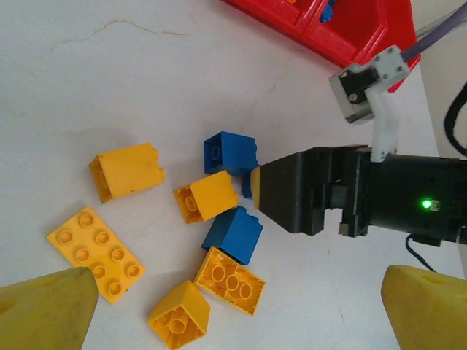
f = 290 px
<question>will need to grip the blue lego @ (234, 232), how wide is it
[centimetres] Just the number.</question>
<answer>4.2</answer>
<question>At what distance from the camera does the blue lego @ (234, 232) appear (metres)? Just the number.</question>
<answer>0.239</answer>
